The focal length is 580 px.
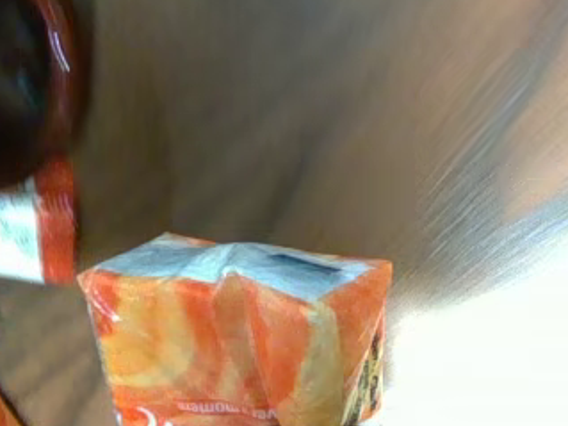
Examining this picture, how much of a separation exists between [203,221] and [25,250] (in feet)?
0.171

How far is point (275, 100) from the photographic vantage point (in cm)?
15.3

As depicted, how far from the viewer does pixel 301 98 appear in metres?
0.151

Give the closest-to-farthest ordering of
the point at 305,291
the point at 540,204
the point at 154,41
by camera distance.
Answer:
the point at 305,291 → the point at 540,204 → the point at 154,41

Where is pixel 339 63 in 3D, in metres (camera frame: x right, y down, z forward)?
(0.014, -0.037, 0.147)

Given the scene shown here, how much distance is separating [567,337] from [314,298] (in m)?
0.090

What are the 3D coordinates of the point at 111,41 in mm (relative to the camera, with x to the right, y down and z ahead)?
(-47, -46, 163)

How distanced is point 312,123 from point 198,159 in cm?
3.3

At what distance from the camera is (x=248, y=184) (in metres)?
0.158

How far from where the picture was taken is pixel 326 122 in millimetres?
150

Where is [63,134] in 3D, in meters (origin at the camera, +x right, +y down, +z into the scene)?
(-0.059, -0.021, 0.159)

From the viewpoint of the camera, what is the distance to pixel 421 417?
15.3 centimetres

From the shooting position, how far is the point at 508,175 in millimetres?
140

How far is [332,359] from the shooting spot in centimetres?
8.2

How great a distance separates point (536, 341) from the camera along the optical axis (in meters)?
0.142

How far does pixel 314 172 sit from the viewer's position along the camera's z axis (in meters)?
0.153

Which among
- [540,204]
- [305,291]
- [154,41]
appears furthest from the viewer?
[154,41]

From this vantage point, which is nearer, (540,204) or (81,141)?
(540,204)

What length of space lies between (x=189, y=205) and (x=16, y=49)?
56 millimetres

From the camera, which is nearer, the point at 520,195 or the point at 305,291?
the point at 305,291

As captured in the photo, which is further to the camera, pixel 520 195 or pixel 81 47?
pixel 81 47

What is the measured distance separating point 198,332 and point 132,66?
96 millimetres

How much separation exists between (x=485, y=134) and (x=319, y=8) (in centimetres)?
5.1
